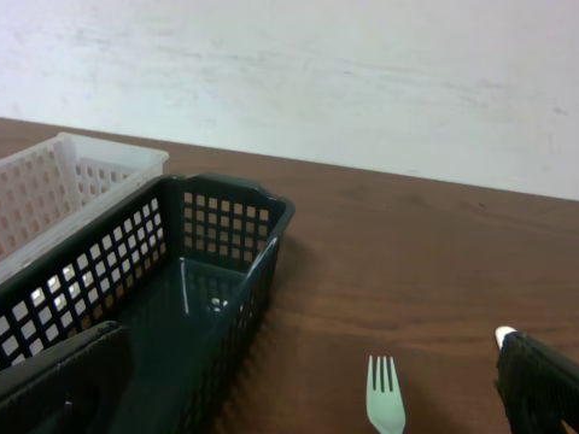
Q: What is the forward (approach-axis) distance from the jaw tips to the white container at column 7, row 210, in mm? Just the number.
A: 231
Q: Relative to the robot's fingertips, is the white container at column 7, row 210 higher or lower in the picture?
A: higher
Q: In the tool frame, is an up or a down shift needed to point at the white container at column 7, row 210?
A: down
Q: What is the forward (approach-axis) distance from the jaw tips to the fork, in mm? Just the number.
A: 135
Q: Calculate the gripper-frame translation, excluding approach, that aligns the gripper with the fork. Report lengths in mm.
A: 51 to the right / 160 down
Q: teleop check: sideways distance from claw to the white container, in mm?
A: 263 to the left
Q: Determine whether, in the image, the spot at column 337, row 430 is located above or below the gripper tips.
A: below
